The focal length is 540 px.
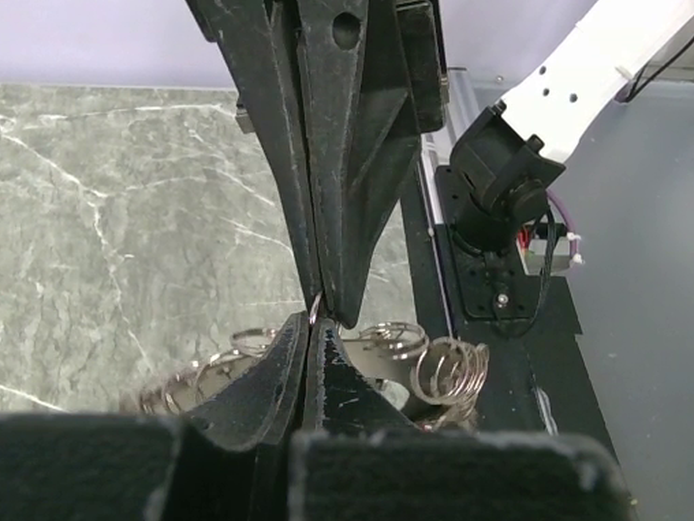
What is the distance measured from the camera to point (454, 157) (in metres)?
0.48

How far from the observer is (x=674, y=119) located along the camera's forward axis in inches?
28.39

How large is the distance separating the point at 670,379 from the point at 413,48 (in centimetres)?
46.4

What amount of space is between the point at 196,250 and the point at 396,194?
38.9 cm

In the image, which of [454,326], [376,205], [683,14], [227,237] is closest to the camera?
[376,205]

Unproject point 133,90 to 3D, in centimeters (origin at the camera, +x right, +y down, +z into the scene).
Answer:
(-26.8, -21.2, 66.2)

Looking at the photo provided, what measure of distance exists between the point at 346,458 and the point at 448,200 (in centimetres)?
56.8

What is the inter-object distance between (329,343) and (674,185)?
2.193 feet

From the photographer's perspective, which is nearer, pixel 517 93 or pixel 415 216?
pixel 517 93

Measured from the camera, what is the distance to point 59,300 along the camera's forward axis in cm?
48.6

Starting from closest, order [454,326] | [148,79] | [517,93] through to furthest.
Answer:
[517,93] → [454,326] → [148,79]

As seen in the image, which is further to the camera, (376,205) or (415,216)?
(415,216)

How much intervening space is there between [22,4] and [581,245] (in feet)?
2.29

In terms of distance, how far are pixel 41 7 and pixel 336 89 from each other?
2.160 ft

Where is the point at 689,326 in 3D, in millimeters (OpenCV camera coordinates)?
(338, 65, 530)

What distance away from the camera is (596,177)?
64.2cm

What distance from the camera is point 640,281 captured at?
557 millimetres

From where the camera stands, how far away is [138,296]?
497 mm

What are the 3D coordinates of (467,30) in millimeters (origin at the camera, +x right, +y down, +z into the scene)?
(157, -298, 699)

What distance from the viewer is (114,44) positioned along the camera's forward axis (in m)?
0.67

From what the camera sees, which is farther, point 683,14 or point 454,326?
point 454,326

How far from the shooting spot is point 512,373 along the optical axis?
482 millimetres

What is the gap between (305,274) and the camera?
0.490 ft
